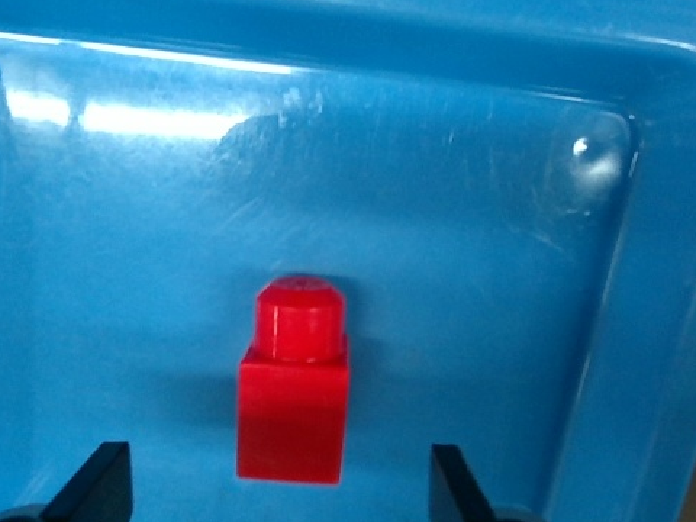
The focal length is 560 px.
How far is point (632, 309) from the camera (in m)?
0.168
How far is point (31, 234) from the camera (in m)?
0.179
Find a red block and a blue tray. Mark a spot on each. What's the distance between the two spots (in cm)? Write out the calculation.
Red block: at (296, 364), depth ≈ 15.4 cm
Blue tray: at (115, 126), depth ≈ 17.0 cm
Offset across the image ≈ 8.9 cm
Depth offset = 17.0 − 15.4 = 1.6 cm
Distance = √(offset across the image² + depth offset²) = √(8.9² + 1.6²) = 9.0 cm
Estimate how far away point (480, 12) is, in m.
0.132
